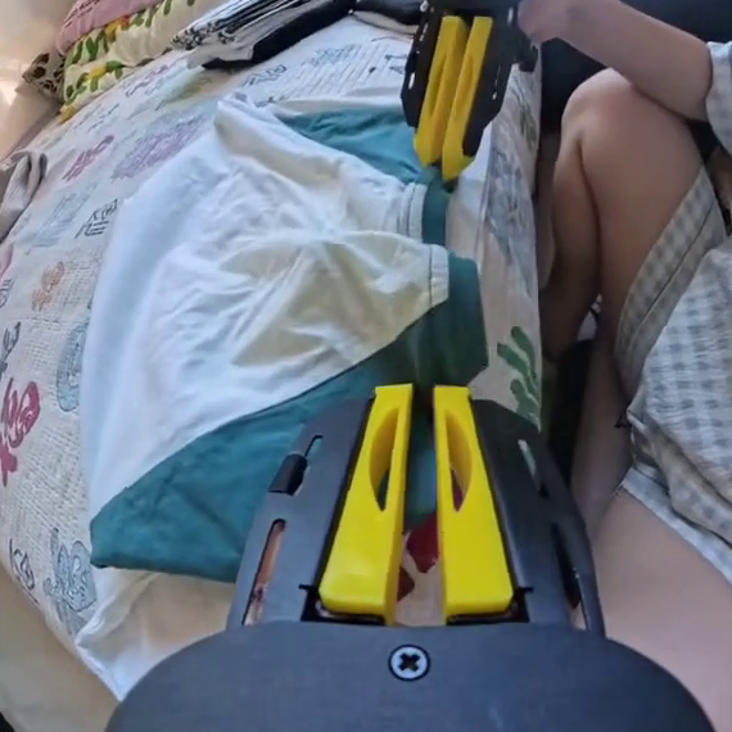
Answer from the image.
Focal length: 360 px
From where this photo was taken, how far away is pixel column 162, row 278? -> Approximately 26.6 cm
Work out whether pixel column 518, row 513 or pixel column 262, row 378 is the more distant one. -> Pixel column 262, row 378
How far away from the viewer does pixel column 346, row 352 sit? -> Approximately 18.4 cm
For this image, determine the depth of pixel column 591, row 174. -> Approximately 33.1 cm
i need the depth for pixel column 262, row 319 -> Approximately 20.8 cm
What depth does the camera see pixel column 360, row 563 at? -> Approximately 6.6 cm
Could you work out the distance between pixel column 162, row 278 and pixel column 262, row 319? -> Approximately 12.7 cm
